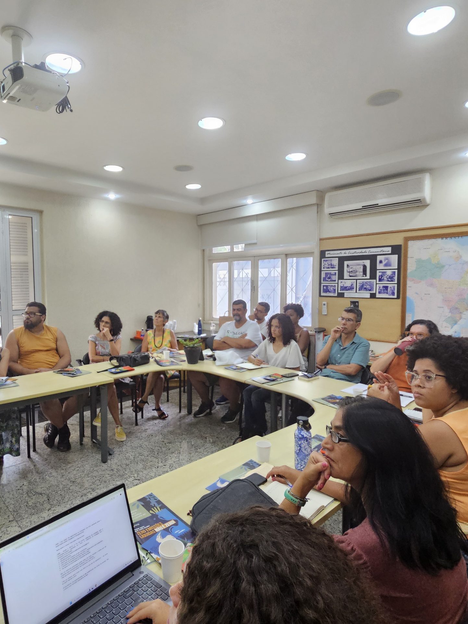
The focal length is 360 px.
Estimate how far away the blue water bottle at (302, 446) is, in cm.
155.1
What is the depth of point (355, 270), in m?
4.38
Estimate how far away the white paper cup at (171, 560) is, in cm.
99.8
